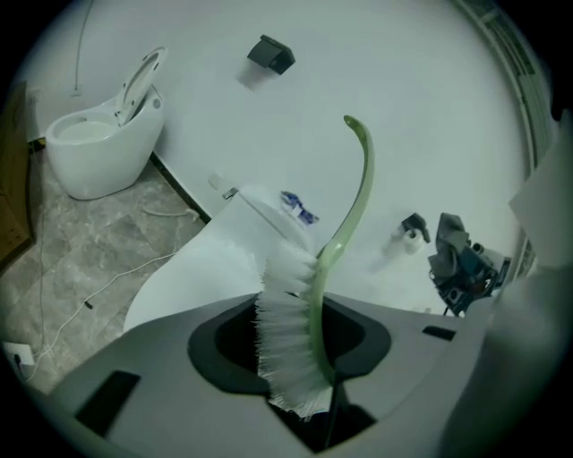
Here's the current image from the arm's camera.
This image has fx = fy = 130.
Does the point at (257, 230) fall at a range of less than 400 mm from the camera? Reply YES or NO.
NO
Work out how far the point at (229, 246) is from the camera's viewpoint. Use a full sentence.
The point at (229, 246) has a depth from the camera of 504 mm.
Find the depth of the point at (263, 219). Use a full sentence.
The point at (263, 219) lies at roughly 466 mm from the camera.
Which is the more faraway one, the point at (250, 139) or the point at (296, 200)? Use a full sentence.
Measured from the camera, the farther of the point at (250, 139) and the point at (296, 200) is the point at (250, 139).
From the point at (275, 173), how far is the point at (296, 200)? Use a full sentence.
The point at (275, 173) and the point at (296, 200) are 251 mm apart.
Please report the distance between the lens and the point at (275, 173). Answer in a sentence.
The camera's distance to the point at (275, 173) comes out to 669 mm.
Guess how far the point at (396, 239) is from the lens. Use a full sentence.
The point at (396, 239) has a depth from the camera of 683 mm.
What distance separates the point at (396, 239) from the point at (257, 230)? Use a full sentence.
The real-world distance between the point at (396, 239) and the point at (257, 230) is approximately 800 mm.
